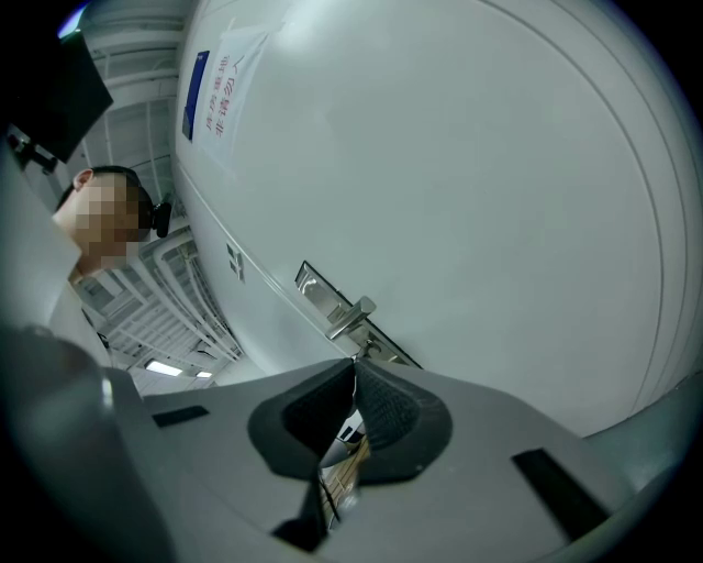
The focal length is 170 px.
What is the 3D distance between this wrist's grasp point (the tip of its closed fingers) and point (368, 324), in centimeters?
17.6

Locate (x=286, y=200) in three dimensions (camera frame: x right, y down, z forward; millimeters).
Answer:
(-112, -133, 240)

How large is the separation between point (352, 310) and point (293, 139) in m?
0.27

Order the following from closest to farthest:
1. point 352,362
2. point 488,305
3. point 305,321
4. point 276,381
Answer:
point 276,381 → point 352,362 → point 488,305 → point 305,321

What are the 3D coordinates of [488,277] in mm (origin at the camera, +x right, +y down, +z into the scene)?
(143, -6, 152)

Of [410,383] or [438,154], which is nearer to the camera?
[410,383]

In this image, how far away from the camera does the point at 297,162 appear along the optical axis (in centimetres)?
19.4

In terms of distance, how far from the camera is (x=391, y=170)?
0.15 metres

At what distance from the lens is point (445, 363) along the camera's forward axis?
0.799 ft

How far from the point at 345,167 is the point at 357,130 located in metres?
0.04

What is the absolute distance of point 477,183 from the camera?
115 millimetres

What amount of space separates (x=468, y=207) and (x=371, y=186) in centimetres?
10.2

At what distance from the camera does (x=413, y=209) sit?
160mm

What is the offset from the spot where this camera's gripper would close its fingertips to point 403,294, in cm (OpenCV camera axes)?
(7.2, -3.8, 11.3)

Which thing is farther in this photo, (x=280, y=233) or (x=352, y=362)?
(x=280, y=233)

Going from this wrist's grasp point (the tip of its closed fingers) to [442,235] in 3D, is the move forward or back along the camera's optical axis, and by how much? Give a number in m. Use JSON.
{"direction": "forward", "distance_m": 0.052}

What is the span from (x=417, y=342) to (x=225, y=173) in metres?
0.54

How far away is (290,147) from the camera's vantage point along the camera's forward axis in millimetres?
185

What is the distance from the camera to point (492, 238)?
0.431 feet

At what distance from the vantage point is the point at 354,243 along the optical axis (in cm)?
21.9

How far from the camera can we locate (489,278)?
152mm

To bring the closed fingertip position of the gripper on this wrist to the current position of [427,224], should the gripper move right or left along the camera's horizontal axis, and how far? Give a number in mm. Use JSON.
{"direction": "right", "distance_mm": 83}

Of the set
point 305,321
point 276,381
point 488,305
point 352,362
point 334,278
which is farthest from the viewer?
point 305,321

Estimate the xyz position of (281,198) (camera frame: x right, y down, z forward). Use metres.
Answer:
(-0.121, -0.139, 0.243)

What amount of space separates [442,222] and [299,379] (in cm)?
17.9

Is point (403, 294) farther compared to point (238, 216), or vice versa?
point (238, 216)

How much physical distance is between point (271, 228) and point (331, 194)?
162mm
